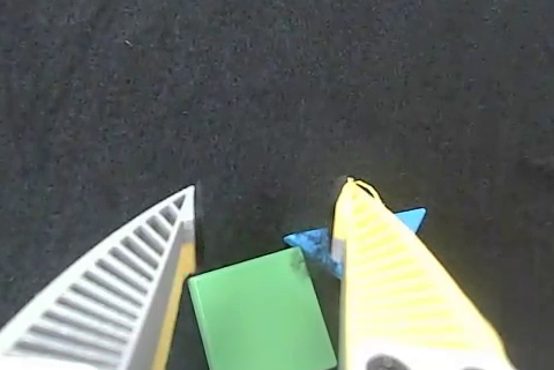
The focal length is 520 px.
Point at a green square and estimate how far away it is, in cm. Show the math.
Pixel: (256, 306)
Edge pixels: (203, 343), (318, 309)
Apparent span = sqrt((318 - 203)^2 + (343 - 309)^2) = 120 px
Real span: about 3.4 cm
Depth = focal length * real span / apparent span = 520 * 3.4 / 120 = 14.7 cm
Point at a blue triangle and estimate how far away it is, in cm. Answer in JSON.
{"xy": [313, 241], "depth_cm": 16.7}
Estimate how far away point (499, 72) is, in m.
0.201
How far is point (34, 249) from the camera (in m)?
0.157
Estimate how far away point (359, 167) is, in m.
0.181
